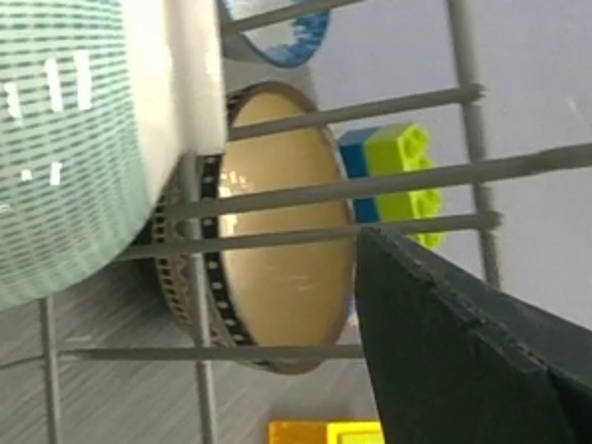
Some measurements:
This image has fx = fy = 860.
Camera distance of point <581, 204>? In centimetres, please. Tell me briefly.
The range from the camera to point <581, 204> is 50.8 centimetres.
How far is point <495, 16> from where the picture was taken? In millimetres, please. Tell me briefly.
From the viewpoint of this photo, point <495, 16> is 484 millimetres away.
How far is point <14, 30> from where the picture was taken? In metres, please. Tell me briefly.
The distance from the camera to point <14, 30> is 0.139 metres.
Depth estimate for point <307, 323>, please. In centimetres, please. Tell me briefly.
In this image, the depth of point <307, 323> is roughly 35.8 centimetres.
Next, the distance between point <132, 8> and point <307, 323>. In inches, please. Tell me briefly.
The 3D distance between point <132, 8> and point <307, 323> comes to 8.6 inches.
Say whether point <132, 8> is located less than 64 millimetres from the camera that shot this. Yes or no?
No
